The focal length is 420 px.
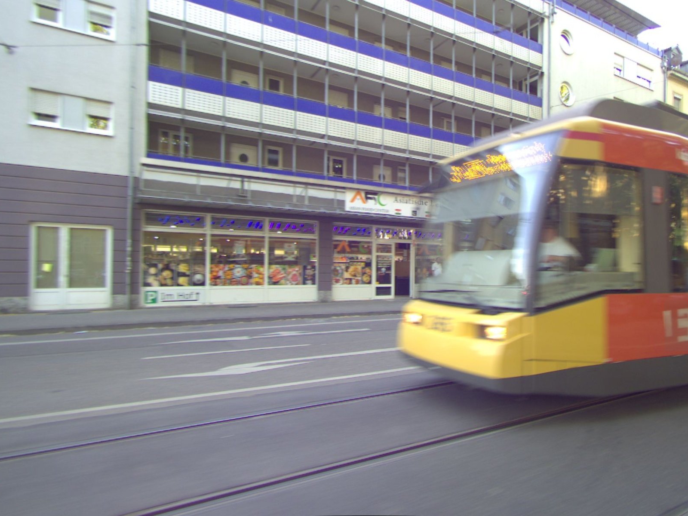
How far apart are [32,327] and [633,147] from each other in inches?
503

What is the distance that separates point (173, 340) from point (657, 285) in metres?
9.00

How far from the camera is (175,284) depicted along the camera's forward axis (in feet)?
45.8

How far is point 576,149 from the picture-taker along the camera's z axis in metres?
4.10

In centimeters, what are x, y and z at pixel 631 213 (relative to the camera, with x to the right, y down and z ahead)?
(306, -46, 432)

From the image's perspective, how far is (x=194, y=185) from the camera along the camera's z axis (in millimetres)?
14168

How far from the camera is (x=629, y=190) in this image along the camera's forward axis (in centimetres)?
435

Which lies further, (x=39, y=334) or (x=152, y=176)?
(x=152, y=176)

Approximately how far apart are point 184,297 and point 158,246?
1871 centimetres

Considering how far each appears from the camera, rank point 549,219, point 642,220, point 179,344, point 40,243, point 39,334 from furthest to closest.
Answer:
point 40,243
point 39,334
point 179,344
point 642,220
point 549,219

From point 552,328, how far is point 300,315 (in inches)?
393

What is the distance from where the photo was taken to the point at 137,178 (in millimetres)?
13215

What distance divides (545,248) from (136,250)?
12.5m

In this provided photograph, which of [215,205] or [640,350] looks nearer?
[640,350]

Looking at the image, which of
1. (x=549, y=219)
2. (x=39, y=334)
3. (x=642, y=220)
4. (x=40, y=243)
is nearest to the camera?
(x=549, y=219)

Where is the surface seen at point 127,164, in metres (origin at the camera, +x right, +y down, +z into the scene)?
(-6.48, -2.70, 13.18)

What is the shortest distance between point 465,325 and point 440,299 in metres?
0.89

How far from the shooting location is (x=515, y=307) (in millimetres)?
4250

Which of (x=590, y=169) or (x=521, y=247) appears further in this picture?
(x=521, y=247)

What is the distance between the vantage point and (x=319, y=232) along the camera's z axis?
16.2m

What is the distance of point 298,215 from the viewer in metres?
15.7

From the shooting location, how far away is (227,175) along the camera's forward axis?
43.8 ft

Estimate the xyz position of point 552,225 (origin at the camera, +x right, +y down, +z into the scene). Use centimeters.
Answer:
(204, -30, 403)
